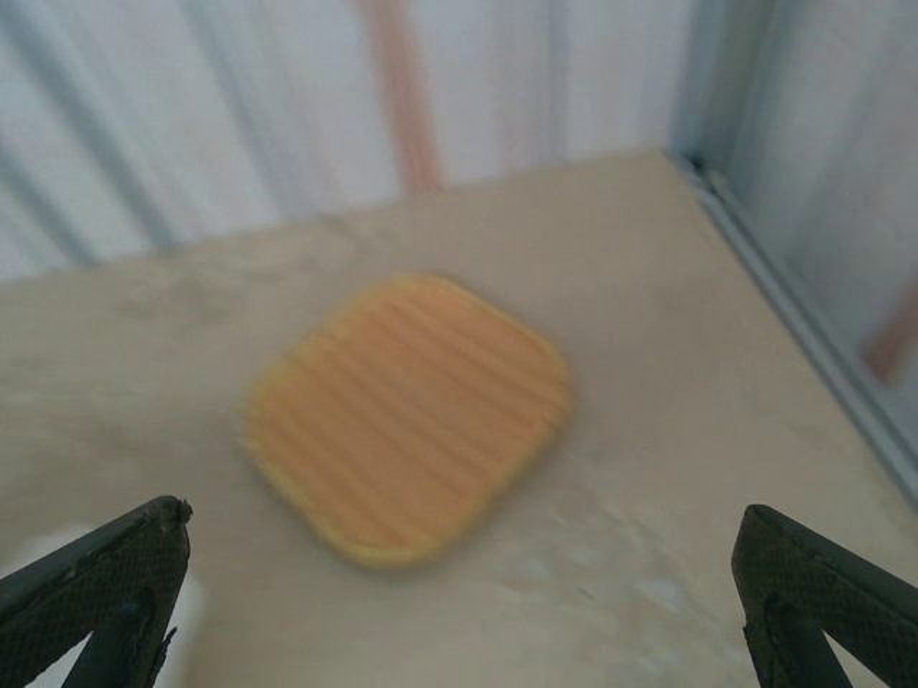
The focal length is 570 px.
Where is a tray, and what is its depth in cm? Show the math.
Position in the image: (409, 416)
Endpoints: (300, 513), (511, 317)
Span in pixels = sqrt((511 - 300)^2 + (513 - 317)^2) = 288 px
Real span ≈ 19.7 cm
Distance from the camera = focal length * real span / span in pixels = 570 * 19.7 / 288 = 39.0 cm
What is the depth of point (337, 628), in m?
0.325
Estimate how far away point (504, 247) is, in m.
0.503
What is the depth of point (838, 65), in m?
0.390
